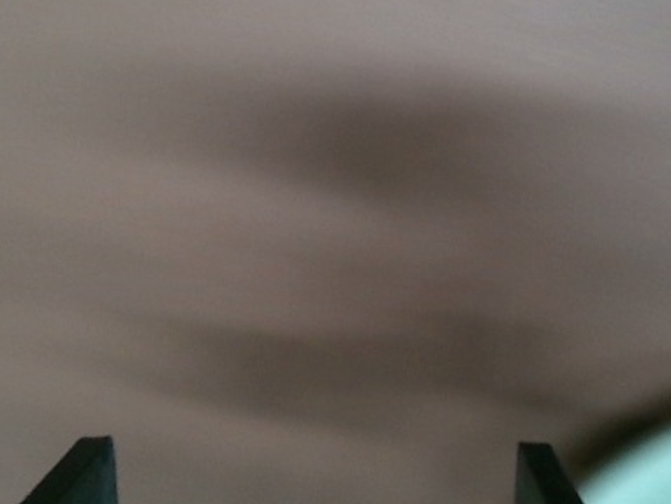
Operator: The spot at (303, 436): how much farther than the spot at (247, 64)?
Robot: 1.4 inches
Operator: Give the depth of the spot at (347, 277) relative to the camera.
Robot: 9.1 inches
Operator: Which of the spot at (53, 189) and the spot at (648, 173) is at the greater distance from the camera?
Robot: The spot at (53, 189)
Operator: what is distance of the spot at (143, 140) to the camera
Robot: 9.1 inches
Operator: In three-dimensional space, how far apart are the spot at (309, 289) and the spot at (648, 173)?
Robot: 4.6 inches
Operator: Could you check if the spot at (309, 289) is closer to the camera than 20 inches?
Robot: Yes
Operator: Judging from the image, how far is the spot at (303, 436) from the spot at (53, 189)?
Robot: 4.9 inches
